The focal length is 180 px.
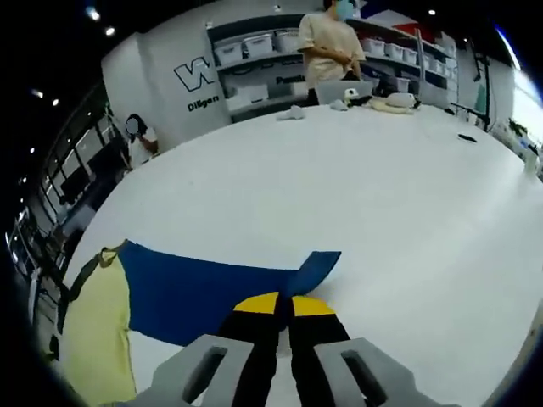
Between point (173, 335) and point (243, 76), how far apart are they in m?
2.642

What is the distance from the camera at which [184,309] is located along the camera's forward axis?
169 millimetres

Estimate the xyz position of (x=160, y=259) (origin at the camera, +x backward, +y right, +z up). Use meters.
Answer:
(-0.234, -0.194, -0.075)

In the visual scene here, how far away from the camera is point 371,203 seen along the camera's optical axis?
247 millimetres

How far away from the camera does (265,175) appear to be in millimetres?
363

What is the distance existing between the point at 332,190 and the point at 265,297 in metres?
0.225

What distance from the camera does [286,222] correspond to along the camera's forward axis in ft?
0.830

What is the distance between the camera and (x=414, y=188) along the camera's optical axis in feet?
0.821

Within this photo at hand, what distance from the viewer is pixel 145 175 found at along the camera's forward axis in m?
0.635

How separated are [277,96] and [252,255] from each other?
8.390 ft

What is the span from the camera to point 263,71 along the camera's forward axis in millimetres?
1881

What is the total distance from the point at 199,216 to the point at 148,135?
2.114 m

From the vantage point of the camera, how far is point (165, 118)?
1.891 meters

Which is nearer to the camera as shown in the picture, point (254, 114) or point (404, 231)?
point (404, 231)

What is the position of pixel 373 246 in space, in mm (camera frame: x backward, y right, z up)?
(-194, 111, -41)

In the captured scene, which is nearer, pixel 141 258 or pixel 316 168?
pixel 141 258

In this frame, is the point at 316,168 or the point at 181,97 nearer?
the point at 316,168

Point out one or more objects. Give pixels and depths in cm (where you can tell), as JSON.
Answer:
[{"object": "seated person", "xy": [140, 136], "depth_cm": 149.6}, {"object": "blue sleeve", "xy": [204, 288], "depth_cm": 19.1}, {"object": "cuff", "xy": [318, 263]}, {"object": "standing person", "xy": [335, 47]}, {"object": "laptop", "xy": [343, 90], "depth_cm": 81.8}]
